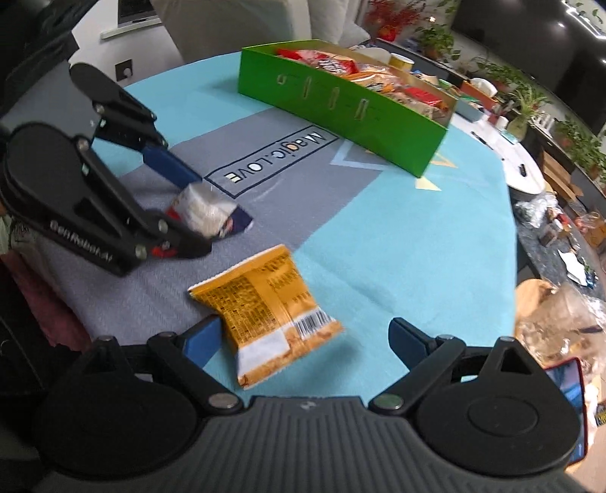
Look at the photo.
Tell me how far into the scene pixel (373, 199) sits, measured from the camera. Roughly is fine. 25 centimetres.
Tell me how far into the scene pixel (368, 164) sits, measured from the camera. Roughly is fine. 28 centimetres.
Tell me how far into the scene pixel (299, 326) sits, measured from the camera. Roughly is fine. 15 centimetres.
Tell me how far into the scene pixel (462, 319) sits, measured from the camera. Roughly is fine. 19 centimetres.
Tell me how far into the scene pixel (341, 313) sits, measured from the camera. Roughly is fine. 17 centimetres.
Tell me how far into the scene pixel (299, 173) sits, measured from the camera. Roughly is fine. 25 centimetres.
